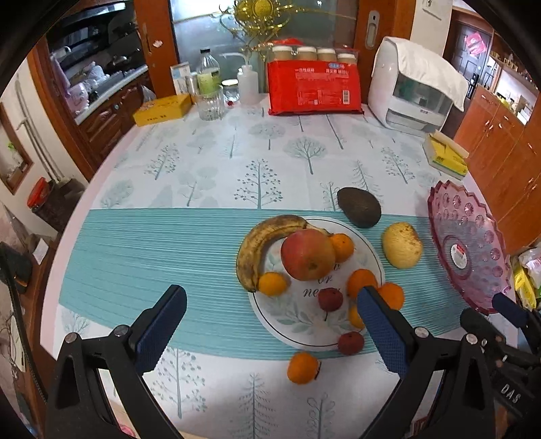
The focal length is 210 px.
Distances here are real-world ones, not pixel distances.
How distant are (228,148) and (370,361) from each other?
478mm

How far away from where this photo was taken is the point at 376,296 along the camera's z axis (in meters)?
0.092

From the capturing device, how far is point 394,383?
0.623 ft

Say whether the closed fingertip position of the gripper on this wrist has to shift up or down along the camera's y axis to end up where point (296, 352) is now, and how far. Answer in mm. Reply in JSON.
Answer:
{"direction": "down", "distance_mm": 121}

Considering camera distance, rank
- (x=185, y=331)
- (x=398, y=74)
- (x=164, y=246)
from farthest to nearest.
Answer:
(x=398, y=74) → (x=164, y=246) → (x=185, y=331)

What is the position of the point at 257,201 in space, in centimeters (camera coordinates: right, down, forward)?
(-2.0, -4.7, 35.2)

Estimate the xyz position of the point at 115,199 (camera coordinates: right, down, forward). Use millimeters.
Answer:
(-339, -66, 364)

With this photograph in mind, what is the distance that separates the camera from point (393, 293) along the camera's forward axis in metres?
0.230

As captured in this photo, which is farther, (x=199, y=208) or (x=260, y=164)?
(x=260, y=164)

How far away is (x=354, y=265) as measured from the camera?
0.290m

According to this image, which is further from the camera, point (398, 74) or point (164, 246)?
point (398, 74)

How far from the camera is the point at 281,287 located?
25.4 cm

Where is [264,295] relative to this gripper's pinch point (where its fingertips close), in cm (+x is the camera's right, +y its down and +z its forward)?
(-0.5, 5.4, 13.8)

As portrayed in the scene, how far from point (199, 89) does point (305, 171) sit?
0.459m

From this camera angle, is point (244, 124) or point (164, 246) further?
point (244, 124)

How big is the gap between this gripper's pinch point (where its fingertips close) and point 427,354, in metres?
0.101

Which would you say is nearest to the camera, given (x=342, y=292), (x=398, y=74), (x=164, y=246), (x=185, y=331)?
(x=185, y=331)

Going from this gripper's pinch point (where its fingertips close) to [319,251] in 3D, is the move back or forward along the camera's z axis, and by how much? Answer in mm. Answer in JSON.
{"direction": "forward", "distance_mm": 114}

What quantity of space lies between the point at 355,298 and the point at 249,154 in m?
0.341

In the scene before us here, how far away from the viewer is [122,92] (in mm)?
1057

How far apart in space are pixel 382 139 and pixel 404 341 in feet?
1.860

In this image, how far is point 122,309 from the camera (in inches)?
9.73

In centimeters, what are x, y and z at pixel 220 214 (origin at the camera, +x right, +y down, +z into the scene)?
(-8.0, -2.5, 33.9)

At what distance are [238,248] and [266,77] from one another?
0.580m

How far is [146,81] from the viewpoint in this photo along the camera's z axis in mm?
1318

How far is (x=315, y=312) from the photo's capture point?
25.5 centimetres

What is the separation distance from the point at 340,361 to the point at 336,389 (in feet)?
0.133
